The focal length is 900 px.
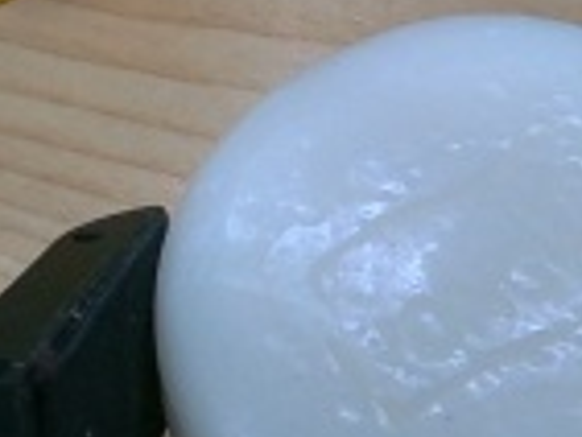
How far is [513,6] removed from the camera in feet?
0.47

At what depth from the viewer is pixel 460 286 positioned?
75mm

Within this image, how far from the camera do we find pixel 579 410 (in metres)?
0.07

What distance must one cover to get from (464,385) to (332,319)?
1.2 cm

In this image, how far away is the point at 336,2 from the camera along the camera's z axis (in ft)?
0.49

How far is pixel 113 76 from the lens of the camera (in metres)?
0.15

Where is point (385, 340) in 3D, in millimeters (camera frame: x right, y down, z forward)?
(8, 10, 74)

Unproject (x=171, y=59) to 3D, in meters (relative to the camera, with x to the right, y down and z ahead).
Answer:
(-0.018, -0.025, 0.146)

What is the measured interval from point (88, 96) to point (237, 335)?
7.8cm

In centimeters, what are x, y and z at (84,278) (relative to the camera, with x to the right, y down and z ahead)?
(-1.8, 0.5, 8.1)

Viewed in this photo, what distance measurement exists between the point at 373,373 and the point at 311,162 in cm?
2.1

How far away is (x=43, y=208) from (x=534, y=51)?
0.258 ft

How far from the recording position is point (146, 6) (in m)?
0.15

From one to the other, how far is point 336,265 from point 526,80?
0.084 feet

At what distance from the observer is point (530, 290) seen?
7.4 cm

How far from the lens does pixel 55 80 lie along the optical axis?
0.483ft

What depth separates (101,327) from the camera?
3.05 inches

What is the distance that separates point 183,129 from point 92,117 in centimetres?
1.5
